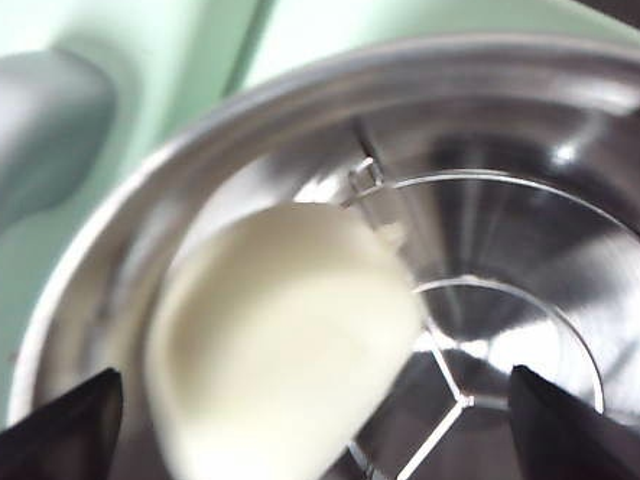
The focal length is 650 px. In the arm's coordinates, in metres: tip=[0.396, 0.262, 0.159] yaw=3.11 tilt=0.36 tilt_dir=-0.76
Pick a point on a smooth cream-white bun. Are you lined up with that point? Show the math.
Smooth cream-white bun: pixel (275, 352)
Where the gripper would land: (325, 382)
Offset right in the image ≈ -0.009 m
Offset up in the image ≈ 0.007 m
Image right, in the arm's axes = (cos(yaw), sin(yaw)) = (cos(3.11), sin(3.11)) = (-1.000, 0.032)
Image up, in the arm's axes = (-sin(yaw), cos(yaw)) = (-0.032, -1.000)
Move = offset right × image right + offset up × image up = -0.009 × (-1.000, 0.032) + 0.007 × (-0.032, -1.000) = (0.009, -0.007) m
Goal = tip + move = (0.396, 0.262) + (0.009, -0.007) = (0.405, 0.255) m
Distance to move = √(0.009² + (-0.007)²) = 0.011 m
Lined up (within 0.02 m)? 0.011 < 0.02, so yes
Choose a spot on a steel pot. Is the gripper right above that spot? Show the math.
Steel pot: pixel (564, 68)
Where the gripper would land: (325, 382)
Offset right in the image ≈ 0.040 m
Offset up in the image ≈ 0.060 m
Image right, in the arm's axes = (cos(yaw), sin(yaw)) = (cos(3.11), sin(3.11)) = (-1.000, 0.032)
Image up, in the arm's axes = (-sin(yaw), cos(yaw)) = (-0.032, -1.000)
Move = offset right × image right + offset up × image up = 0.040 × (-1.000, 0.032) + 0.060 × (-0.032, -1.000) = (-0.042, -0.059) m
Goal = tip + move = (0.396, 0.262) + (-0.042, -0.059) = (0.354, 0.203) m
Distance to move = √((-0.042)² + (-0.059)²) = 0.072 m
Lined up (within 0.02 m)? 0.072 ≥ 0.02, so no
